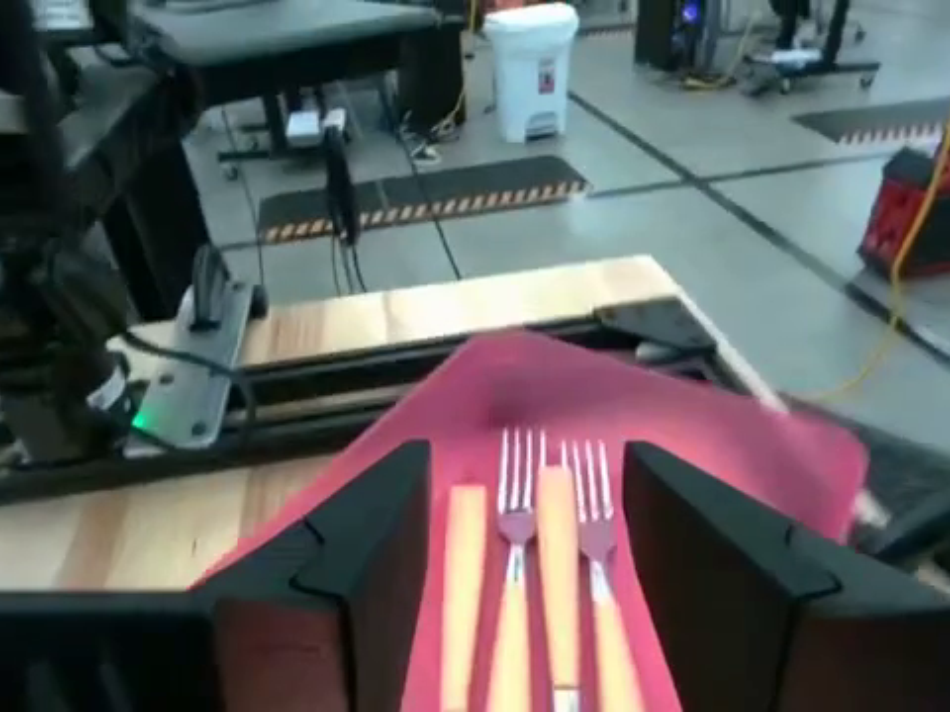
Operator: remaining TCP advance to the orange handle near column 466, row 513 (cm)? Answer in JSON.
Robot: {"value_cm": 16.7}
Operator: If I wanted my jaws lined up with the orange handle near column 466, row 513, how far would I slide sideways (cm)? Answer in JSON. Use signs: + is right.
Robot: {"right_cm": -1.2}
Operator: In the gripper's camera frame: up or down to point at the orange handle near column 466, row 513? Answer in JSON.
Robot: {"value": "down"}
